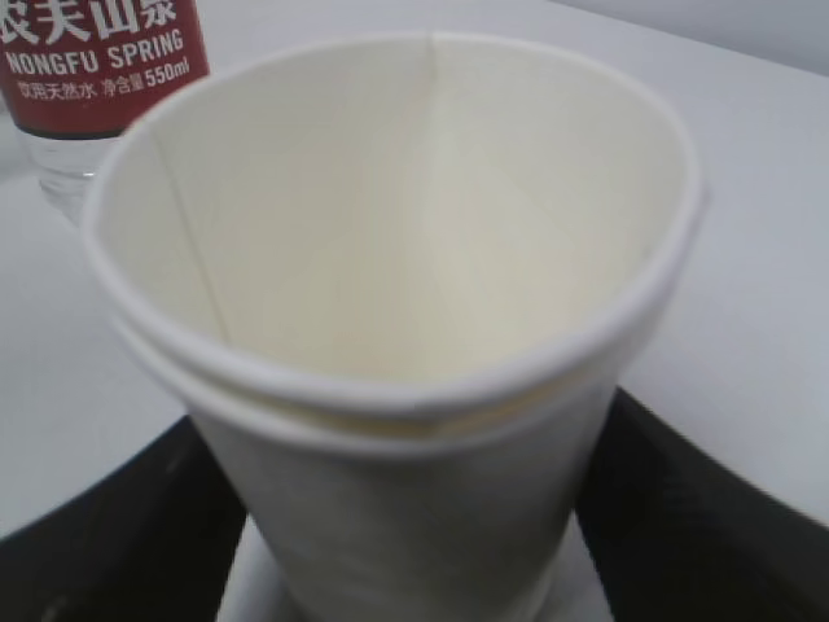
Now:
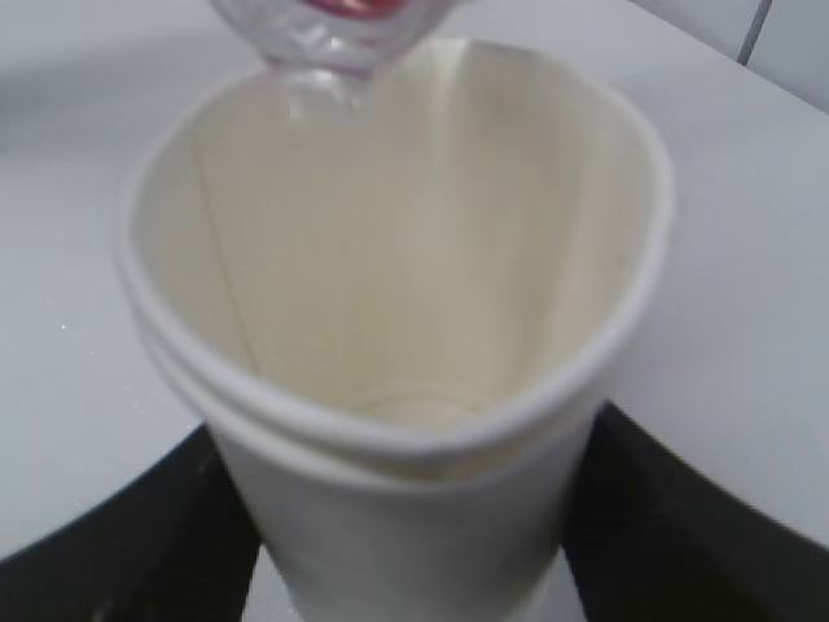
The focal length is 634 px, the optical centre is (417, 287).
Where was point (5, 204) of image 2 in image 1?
out of view
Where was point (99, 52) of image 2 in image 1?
out of view
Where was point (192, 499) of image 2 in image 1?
on the gripper
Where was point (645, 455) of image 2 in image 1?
on the gripper
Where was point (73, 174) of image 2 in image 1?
out of view
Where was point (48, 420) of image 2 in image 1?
out of view
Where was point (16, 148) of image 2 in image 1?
out of view
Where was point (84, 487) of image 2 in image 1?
out of view
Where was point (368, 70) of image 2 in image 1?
out of view
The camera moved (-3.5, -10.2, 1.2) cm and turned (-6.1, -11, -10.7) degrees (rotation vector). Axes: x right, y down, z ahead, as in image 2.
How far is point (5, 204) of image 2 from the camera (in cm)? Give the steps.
Same point in image 1: out of view, so can't triangulate
Depth ≈ 30.8 cm
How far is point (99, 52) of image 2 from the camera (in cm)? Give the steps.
Same point in image 1: out of view, so can't triangulate
Depth ≈ 42.3 cm
